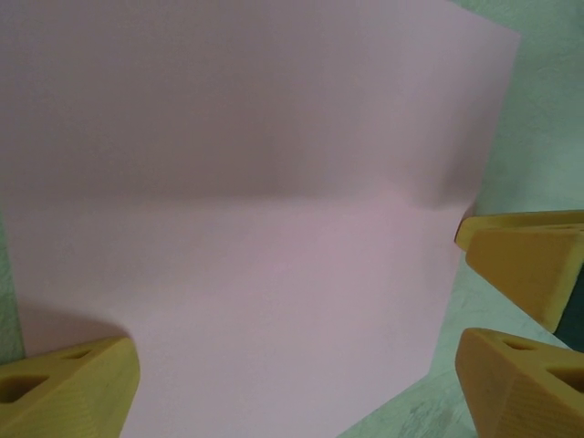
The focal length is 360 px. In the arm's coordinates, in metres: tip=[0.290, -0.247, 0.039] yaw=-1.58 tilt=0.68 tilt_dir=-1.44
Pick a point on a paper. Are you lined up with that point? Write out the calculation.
Paper: pixel (255, 182)
Spot straight below the gripper: (243, 304)
Error right in the image ≈ 0.005 m
Error up in the image ≈ 0.039 m
Image right, in the arm's axes = (cos(yaw), sin(yaw)) = (cos(-1.58), sin(-1.58)) = (-0.009, -1.000)
Image up, in the arm's axes = (-sin(yaw), cos(yaw)) = (1.000, -0.009)
Move = error right × image right + error up × image up = 0.005 × (-0.009, -1.000) + 0.039 × (1.000, -0.009) = (0.039, -0.005) m
New position = tip + move = (0.290, -0.247) + (0.039, -0.005) = (0.329, -0.252) m
Length of the move = √(0.039² + (-0.005)²) = 0.039 m
Lined up (within 0.02 m)? 0.039 ≥ 0.02, so no
